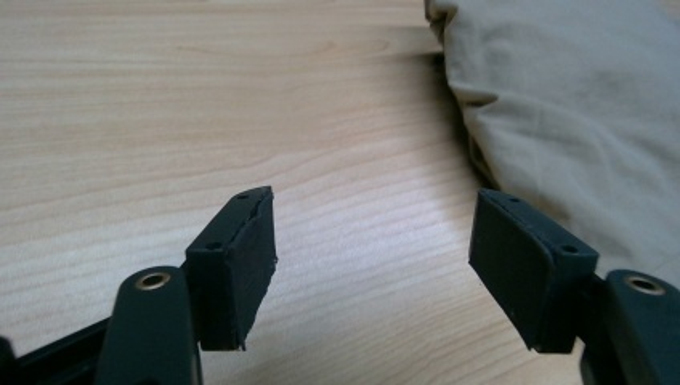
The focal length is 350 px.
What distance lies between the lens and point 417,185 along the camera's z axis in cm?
17.7

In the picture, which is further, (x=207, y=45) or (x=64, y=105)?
(x=207, y=45)

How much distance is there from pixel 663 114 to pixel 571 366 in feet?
0.52

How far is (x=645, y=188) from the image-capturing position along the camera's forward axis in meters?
0.17

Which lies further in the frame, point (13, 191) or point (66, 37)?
point (66, 37)

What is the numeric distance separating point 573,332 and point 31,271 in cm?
16.3

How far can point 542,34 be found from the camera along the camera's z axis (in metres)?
0.18

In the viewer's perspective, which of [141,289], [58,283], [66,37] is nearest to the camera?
[141,289]

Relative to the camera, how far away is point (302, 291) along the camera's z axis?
0.440ft

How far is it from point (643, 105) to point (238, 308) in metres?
0.24

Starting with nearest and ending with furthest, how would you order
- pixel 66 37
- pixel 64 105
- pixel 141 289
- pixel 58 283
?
1. pixel 141 289
2. pixel 58 283
3. pixel 64 105
4. pixel 66 37

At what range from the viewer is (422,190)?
0.576 ft

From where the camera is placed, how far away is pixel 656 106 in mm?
196

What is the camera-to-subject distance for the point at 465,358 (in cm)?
13.0

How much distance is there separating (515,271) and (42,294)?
5.77 inches

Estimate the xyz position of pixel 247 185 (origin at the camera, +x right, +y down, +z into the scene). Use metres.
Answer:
(-0.042, -0.003, 0.158)

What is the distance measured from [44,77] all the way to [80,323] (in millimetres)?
134

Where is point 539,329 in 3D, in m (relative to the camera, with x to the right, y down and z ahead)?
(0.040, 0.028, 0.070)

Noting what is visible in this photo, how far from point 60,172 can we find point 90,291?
0.06 m

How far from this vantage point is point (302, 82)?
0.684ft

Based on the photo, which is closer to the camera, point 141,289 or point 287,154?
point 141,289

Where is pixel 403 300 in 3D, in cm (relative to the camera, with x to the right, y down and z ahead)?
(2.5, 4.3, 13.9)

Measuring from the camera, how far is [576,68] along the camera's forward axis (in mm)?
185
